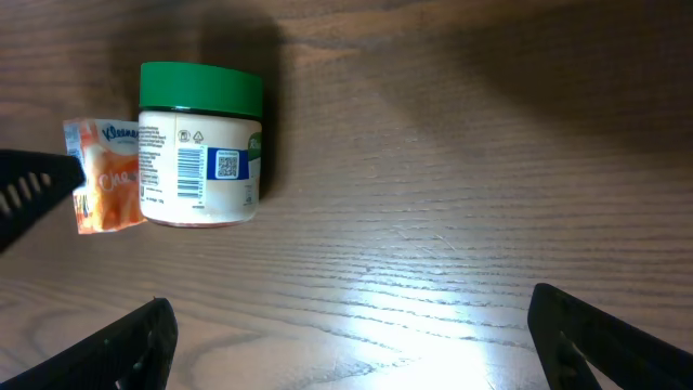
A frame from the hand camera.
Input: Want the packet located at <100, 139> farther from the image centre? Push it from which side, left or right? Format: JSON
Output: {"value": "right"}
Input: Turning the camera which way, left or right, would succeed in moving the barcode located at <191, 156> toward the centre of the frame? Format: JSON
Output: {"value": "left"}
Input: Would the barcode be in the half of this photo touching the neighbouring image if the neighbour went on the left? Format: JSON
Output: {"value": "yes"}
